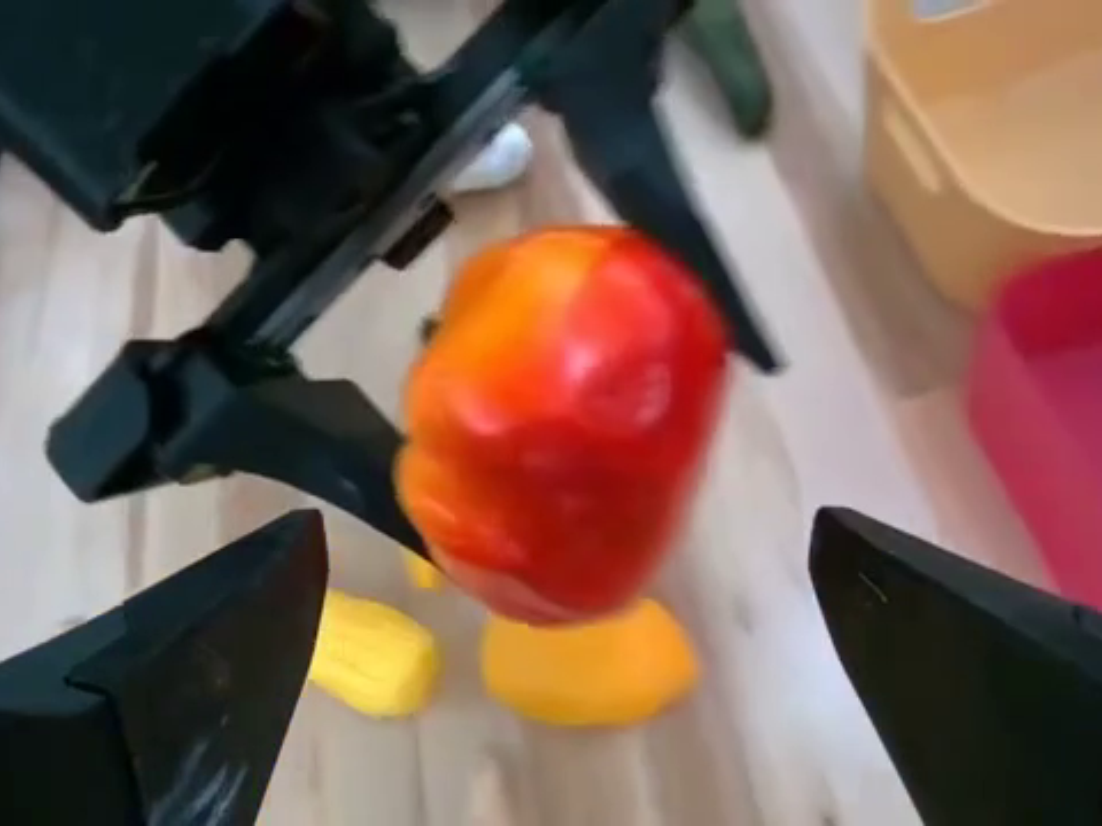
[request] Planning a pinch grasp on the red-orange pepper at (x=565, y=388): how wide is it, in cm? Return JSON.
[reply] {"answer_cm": 5.3}
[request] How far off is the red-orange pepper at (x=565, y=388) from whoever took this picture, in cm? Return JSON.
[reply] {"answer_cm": 12.0}
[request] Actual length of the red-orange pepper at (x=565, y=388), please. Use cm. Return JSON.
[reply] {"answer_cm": 7.5}
